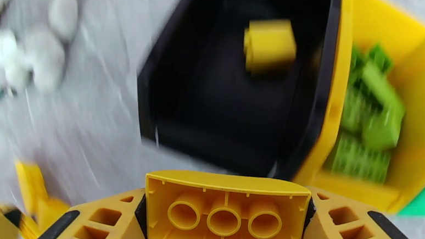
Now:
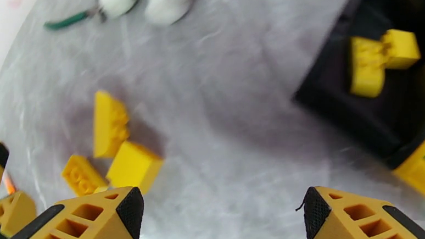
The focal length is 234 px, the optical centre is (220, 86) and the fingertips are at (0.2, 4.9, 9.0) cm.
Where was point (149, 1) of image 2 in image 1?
[34, 73]
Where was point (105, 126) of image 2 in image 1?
[27, 188]
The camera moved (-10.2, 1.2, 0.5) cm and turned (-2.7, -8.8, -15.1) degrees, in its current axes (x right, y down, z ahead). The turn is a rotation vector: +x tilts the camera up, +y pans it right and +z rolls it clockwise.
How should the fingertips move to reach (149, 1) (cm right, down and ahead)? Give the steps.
Match in image 1: (34, 73)
Lens distortion: too large to triangulate
Depth ≈ 23.2 cm
Right of the camera ≈ -7.8 cm
Down from the camera ≈ -9.2 cm
Offset = (right, down, depth) − fingertips = (-7.8, -9.2, 23.2) − (0.2, 4.9, 9.0) = (-8.0, -14.1, 14.2) cm
Between the fingers? no
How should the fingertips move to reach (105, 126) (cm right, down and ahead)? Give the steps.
Match in image 1: (27, 188)
Lens distortion: too large to triangulate
Depth ≈ 19.0 cm
Right of the camera ≈ -10.5 cm
Down from the camera ≈ 3.7 cm
Offset = (right, down, depth) − fingertips = (-10.5, 3.7, 19.0) − (0.2, 4.9, 9.0) = (-10.7, -1.2, 10.0) cm
Between the fingers? no
